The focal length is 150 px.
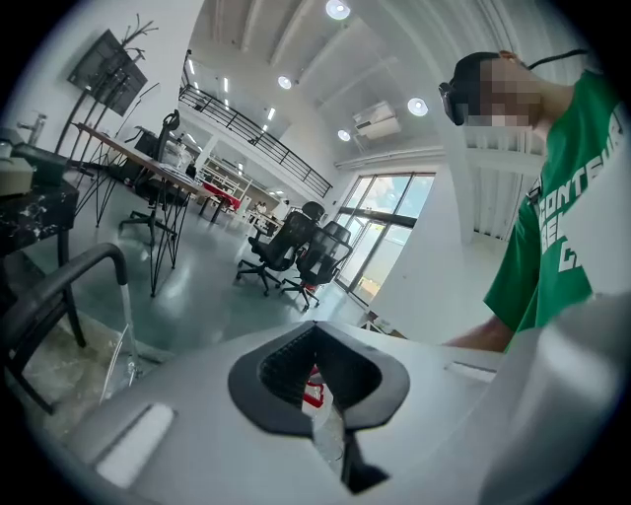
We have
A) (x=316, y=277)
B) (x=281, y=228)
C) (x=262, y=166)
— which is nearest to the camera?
(x=281, y=228)

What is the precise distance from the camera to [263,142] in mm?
4964

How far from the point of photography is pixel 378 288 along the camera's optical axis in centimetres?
373.7

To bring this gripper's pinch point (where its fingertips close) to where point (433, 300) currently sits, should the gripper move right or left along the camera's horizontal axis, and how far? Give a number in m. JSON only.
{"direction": "right", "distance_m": 2.265}

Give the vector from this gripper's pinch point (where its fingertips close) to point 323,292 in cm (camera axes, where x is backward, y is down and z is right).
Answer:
(-299.7, 83.9, 17.9)

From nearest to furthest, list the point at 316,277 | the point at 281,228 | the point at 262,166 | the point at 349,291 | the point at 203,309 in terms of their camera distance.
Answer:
the point at 203,309
the point at 281,228
the point at 316,277
the point at 349,291
the point at 262,166

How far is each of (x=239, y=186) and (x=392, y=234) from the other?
612.2cm

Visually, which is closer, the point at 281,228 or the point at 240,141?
the point at 281,228

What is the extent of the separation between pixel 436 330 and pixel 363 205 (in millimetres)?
4613

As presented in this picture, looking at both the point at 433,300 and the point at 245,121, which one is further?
the point at 245,121

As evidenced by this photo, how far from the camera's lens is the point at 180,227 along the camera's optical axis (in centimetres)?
93.1

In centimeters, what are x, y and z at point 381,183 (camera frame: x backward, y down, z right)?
(-511.9, -252.1, 249.3)

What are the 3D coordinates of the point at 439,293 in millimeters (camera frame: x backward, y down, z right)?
(-2330, 824, 2379)

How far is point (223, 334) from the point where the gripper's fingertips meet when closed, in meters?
1.053

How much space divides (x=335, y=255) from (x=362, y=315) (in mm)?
1981

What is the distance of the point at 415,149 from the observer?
11.349 ft

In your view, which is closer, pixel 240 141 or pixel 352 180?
pixel 240 141

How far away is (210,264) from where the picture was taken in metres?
1.481

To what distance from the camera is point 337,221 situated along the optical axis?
620.2 centimetres

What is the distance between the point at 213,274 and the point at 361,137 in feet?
21.255

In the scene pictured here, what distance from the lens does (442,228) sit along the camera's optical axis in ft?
8.800

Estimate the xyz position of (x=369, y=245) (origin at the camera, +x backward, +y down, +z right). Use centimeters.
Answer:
(-454.2, -17.1, 170.2)

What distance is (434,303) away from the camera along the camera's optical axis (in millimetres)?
2332

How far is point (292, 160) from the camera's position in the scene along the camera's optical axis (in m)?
5.788

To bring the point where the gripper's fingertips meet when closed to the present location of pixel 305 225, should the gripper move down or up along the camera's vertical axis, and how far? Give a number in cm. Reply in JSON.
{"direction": "up", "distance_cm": 32.9}

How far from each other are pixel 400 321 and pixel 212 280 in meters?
3.308

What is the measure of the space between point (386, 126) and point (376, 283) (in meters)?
4.805
